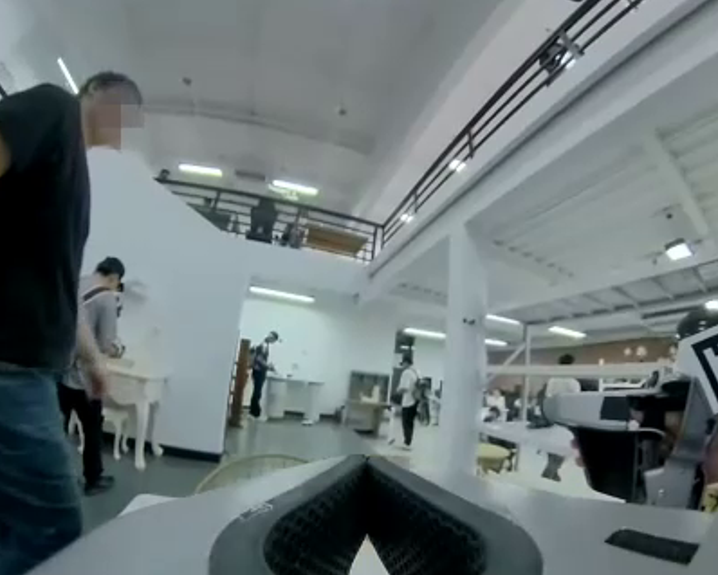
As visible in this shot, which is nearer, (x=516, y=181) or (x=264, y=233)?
(x=516, y=181)

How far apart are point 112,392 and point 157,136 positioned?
7.030 m

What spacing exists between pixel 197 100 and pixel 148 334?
5.493 m

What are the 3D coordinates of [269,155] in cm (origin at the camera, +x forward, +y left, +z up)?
(662.2, 227.2, 343.4)

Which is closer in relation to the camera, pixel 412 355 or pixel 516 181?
pixel 516 181

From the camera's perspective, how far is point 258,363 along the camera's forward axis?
4358 millimetres

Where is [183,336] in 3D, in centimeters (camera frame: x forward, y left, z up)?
(227.9, 166.0, -42.6)

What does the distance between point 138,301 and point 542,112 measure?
140.98 inches

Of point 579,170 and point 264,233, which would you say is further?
point 264,233

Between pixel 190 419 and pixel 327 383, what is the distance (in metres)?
3.231

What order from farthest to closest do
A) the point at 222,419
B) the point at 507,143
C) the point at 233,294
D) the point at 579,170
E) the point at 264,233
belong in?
1. the point at 264,233
2. the point at 233,294
3. the point at 222,419
4. the point at 507,143
5. the point at 579,170

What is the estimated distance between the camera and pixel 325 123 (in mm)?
5611

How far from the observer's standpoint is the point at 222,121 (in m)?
5.530

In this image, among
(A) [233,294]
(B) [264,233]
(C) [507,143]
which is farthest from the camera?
(B) [264,233]

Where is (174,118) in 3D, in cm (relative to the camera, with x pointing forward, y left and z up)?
(528.0, 428.9, 411.5)

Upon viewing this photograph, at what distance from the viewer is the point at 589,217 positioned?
2196mm

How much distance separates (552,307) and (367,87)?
16.553ft

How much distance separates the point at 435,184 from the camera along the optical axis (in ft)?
12.822

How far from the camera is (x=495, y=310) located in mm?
1897

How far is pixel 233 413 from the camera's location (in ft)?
11.281

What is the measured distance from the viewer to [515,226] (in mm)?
2644

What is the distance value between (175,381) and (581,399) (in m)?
2.817

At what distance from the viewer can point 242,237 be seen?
4.610 meters
